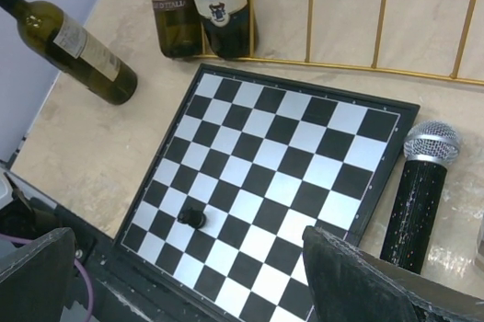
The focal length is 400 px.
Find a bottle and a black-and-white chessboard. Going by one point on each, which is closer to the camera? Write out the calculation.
Bottle: at (53, 34), depth ≈ 56.2 cm
Black-and-white chessboard: at (278, 152), depth ≈ 50.3 cm
Compare the depths: 50.3 < 56.2
Closer to the camera: black-and-white chessboard
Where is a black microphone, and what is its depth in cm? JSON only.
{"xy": [432, 142], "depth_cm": 38.9}
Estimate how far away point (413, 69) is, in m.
0.467
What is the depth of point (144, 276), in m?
0.571
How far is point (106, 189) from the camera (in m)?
0.671
